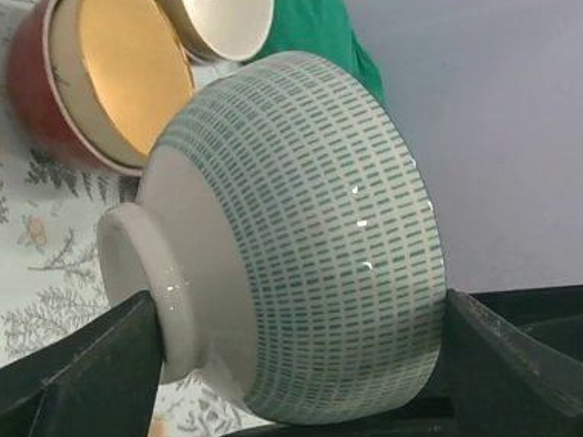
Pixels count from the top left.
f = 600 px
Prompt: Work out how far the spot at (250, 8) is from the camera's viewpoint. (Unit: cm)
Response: 46.5 centimeters

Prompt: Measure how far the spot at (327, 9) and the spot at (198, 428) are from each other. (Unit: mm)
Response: 422 millimeters

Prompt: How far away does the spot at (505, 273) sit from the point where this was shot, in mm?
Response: 786 millimeters

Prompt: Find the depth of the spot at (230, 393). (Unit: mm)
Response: 153 millimeters

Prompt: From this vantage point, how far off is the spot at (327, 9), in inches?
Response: 24.4 inches

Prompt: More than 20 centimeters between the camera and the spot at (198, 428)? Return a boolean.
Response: true

